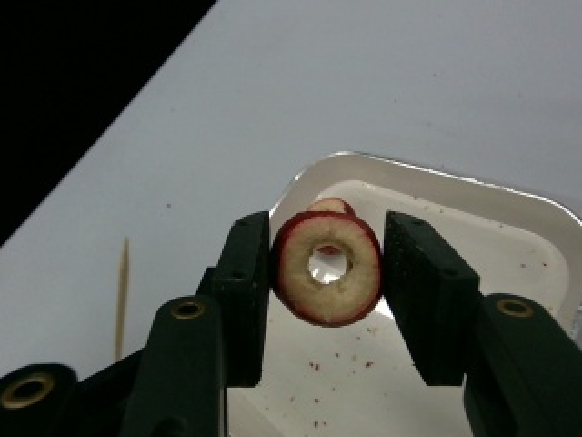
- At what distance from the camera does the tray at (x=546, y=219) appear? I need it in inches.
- Depth: 6.2 inches.
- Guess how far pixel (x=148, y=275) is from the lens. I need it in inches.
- That's 11.2 inches.
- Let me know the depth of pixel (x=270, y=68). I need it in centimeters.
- Close to 35.7 centimeters.
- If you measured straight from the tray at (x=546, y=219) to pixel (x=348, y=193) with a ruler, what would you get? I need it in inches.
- Estimated: 4.0 inches.
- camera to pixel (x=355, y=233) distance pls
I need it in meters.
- It's about 0.082 meters away.
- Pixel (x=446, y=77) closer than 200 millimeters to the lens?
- no
